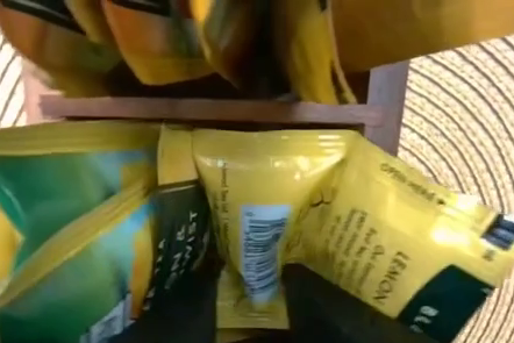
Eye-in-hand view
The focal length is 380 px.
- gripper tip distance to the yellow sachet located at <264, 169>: 4 centimetres.
